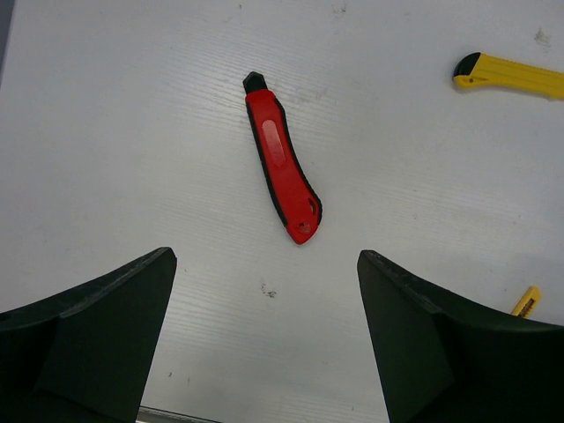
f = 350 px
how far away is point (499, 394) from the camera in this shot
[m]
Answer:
roughly 0.06m
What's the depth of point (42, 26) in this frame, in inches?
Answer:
roughly 12in
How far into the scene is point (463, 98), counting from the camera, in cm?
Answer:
roughly 32cm
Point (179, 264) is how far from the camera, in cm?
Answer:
roughly 32cm
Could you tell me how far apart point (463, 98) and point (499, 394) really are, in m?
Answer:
roughly 0.33m
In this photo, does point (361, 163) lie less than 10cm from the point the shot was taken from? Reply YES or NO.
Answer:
NO
